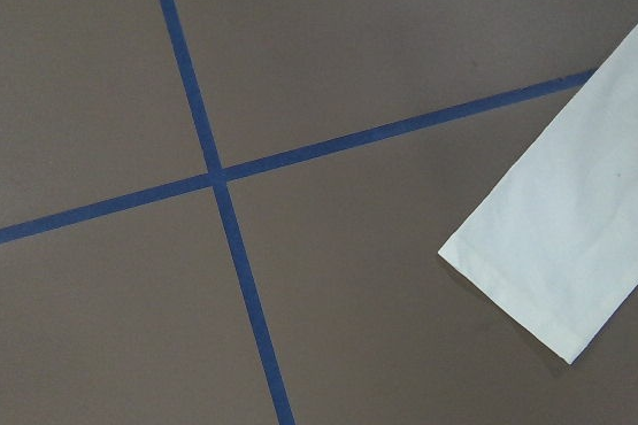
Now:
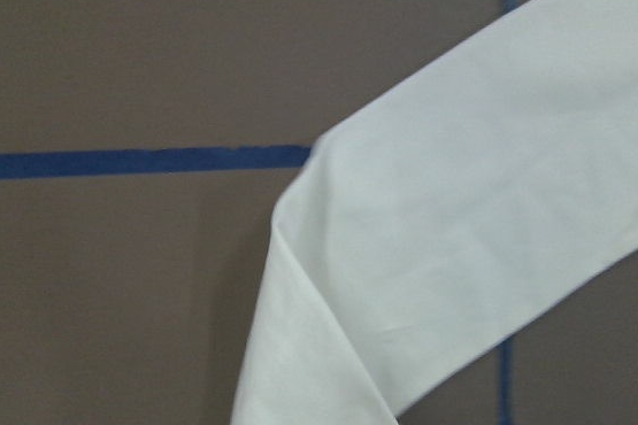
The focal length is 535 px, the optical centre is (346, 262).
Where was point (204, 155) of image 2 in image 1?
[519, 93]
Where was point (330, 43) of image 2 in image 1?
[567, 21]
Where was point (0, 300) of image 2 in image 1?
[440, 185]
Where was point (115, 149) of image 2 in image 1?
[476, 100]
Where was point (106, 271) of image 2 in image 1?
[486, 161]
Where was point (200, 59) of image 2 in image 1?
[505, 46]
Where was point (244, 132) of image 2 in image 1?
[536, 77]
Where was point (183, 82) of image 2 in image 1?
[500, 59]
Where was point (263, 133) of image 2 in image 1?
[546, 75]
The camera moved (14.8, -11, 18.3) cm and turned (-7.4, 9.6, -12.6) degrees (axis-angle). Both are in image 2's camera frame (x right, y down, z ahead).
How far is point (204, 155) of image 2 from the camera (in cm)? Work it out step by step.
Same point in image 1: (519, 93)
Lens distortion: small
With the camera's turn undone = (519, 93) rotated by (7.4, -9.6, 12.6) degrees = (470, 57)
Shift in x = 470 - 204 = 266 px
Pixels from centre = 470 - 346 = 124 px
Depth = (focal length * move right - pixels from centre * move ahead) / shift = (535 * 14.8 - 124 * 18.3) / 266 = (7918 - 2269.2) / 266 = 5648.8 / 266 = 21.2 cm
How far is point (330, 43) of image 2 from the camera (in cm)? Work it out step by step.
Same point in image 1: (567, 21)
Lens distortion: small
With the camera's turn undone = (567, 21) rotated by (7.4, -9.6, 12.6) degrees = (532, -3)
Shift in x = 532 - 330 = 202 px
Pixels from centre = 532 - 346 = 186 px
Depth = (focal length * move right - pixels from centre * move ahead) / shift = (535 * 14.8 - 186 * 18.3) / 202 = (7918 - 3403.8) / 202 = 4514.2 / 202 = 22.3 cm
